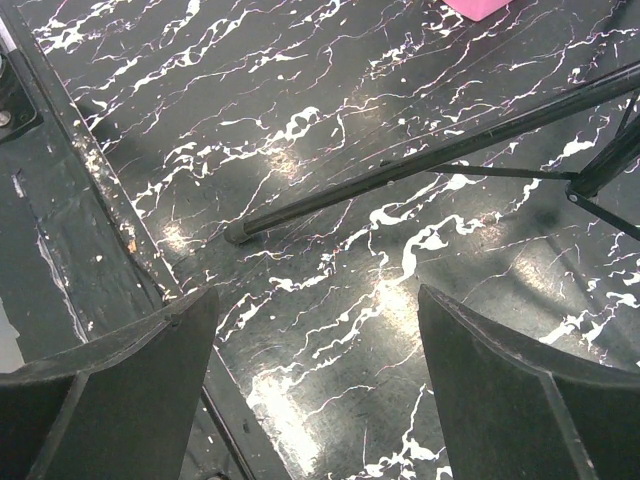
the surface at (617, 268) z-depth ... 12 inches
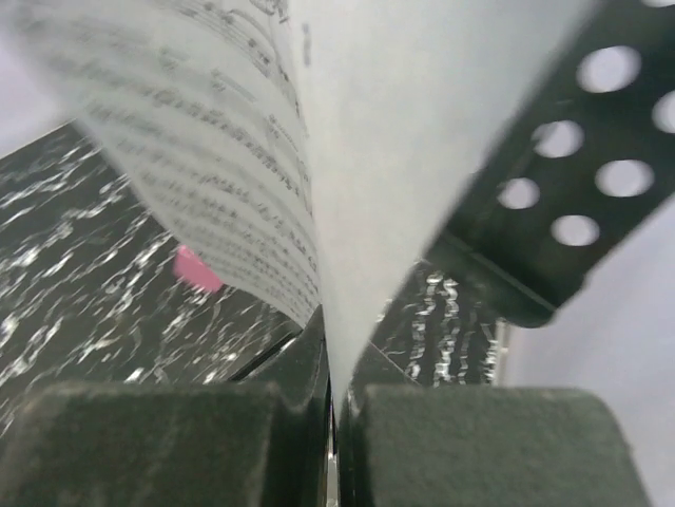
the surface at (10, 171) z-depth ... 33 inches
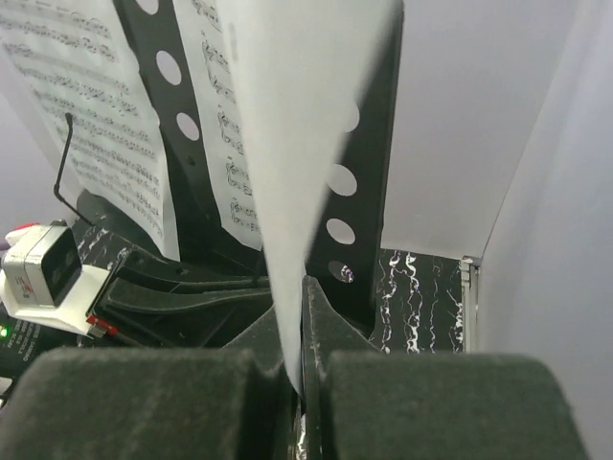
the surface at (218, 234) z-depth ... 14 inches
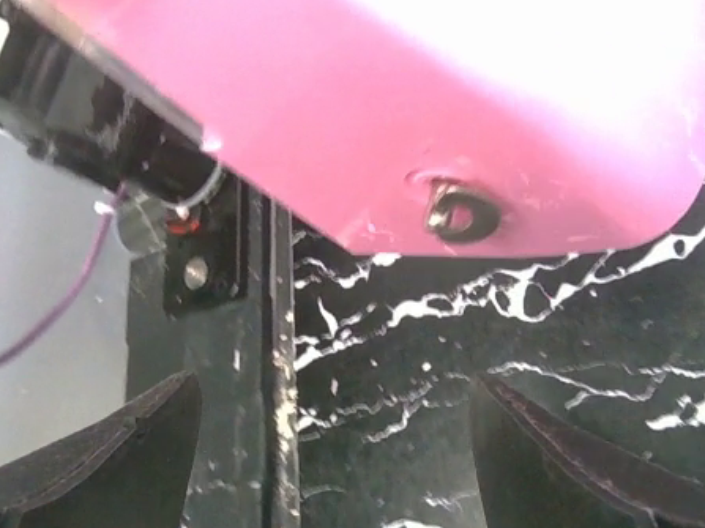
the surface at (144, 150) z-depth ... 14 inches
